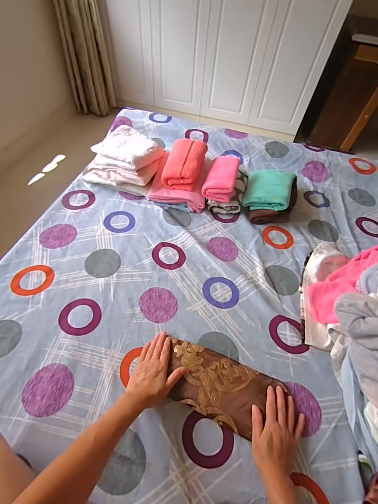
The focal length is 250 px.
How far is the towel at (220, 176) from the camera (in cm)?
78.8
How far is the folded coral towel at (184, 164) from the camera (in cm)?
81.1
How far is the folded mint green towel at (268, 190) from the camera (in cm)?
82.5
